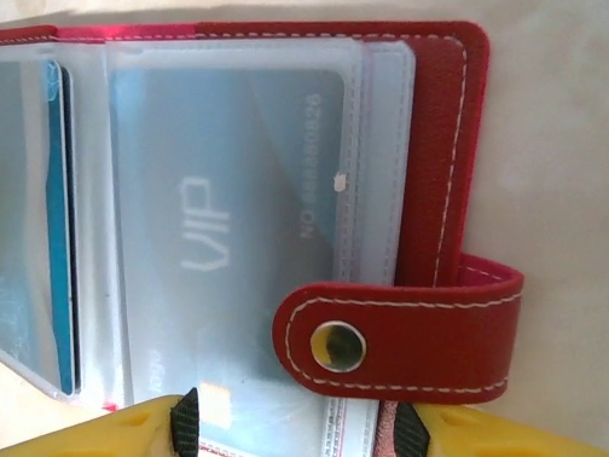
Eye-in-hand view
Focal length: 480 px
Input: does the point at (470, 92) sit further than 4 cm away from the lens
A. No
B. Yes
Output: B
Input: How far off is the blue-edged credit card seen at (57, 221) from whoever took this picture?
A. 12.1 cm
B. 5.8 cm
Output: A
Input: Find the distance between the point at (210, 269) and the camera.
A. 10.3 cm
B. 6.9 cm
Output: A
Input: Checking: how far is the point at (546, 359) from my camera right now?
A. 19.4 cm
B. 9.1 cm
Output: B
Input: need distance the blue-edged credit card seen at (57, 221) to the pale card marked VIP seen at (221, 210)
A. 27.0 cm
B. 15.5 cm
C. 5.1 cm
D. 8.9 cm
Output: C
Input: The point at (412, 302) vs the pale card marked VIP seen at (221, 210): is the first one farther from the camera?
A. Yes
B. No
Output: B
